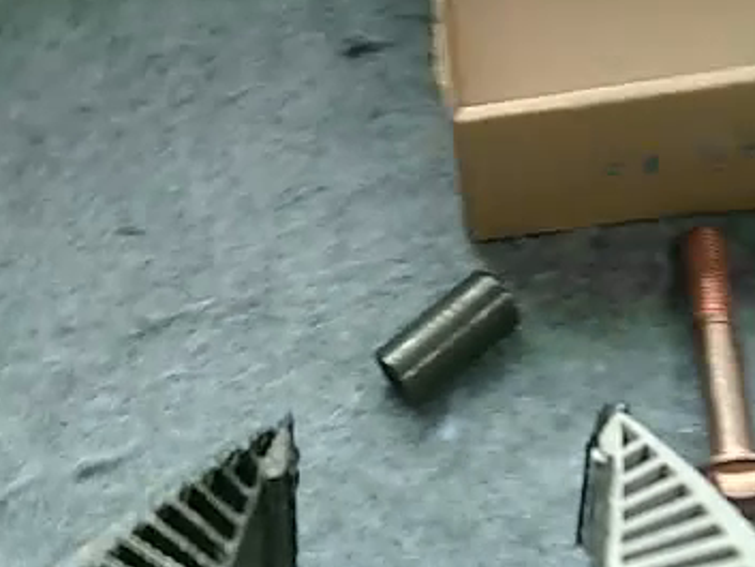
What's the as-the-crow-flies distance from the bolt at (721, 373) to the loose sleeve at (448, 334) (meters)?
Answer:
0.063 meters
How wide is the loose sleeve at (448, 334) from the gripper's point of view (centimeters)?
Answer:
1.7 centimeters
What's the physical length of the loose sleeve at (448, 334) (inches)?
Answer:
1.5 inches
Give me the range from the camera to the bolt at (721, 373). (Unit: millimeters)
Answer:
222 millimeters
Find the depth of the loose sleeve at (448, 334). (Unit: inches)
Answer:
9.2 inches
